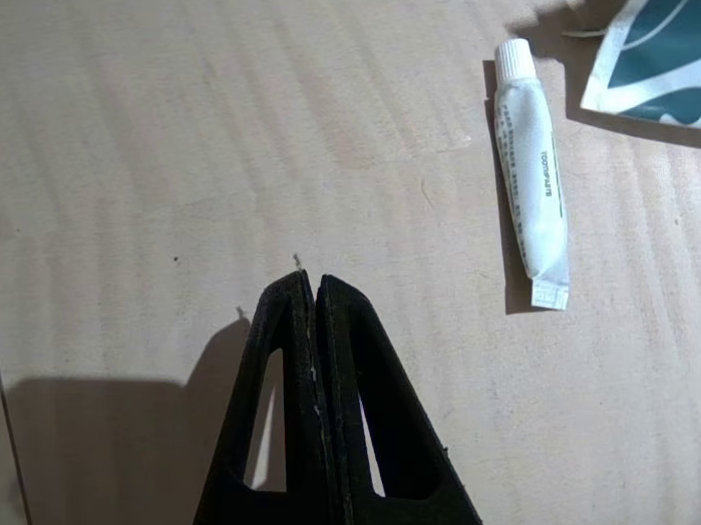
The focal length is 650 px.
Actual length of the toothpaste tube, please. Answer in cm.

7.5

